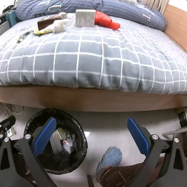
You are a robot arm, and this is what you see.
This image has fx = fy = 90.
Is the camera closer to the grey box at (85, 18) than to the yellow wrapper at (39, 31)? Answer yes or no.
no

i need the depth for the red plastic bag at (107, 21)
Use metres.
0.248 metres or so.

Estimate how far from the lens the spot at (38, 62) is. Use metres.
Close to 0.152 metres.

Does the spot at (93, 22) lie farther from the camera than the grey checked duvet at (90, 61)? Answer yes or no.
yes

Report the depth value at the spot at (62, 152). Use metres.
I'd say 0.441 metres.

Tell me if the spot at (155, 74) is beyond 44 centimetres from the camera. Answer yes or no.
no

